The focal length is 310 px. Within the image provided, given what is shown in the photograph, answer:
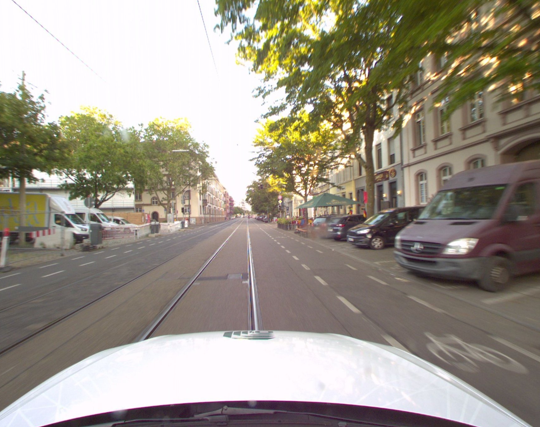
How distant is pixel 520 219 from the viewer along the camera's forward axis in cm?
623

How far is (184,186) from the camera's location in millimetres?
65276

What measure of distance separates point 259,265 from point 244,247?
564 centimetres

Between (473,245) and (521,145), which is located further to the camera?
(521,145)

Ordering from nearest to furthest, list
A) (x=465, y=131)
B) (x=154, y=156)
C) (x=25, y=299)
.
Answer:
1. (x=25, y=299)
2. (x=465, y=131)
3. (x=154, y=156)

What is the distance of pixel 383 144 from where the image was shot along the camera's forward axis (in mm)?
24369

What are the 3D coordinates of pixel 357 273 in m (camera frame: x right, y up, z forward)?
(2.29, -1.59, 8.40)

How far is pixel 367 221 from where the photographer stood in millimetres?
14334

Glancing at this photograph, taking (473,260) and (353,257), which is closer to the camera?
(473,260)

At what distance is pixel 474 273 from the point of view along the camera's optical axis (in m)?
6.16

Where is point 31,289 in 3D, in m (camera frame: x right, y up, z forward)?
(-5.64, -1.76, 6.68)

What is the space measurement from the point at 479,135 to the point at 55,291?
17127mm

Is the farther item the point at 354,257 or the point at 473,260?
the point at 354,257

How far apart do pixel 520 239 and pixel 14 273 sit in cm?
1383

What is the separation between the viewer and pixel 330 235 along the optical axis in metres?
17.2

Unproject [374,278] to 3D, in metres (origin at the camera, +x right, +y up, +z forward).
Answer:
(2.52, -1.58, 7.77)

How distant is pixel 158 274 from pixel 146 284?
139 centimetres

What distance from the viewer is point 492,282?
6.19 m

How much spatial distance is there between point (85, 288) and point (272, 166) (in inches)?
960

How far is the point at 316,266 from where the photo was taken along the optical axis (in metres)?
9.42

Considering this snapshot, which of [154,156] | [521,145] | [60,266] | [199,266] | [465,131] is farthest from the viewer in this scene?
[154,156]

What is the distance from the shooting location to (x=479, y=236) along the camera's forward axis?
620 centimetres

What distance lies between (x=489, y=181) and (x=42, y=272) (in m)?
12.5
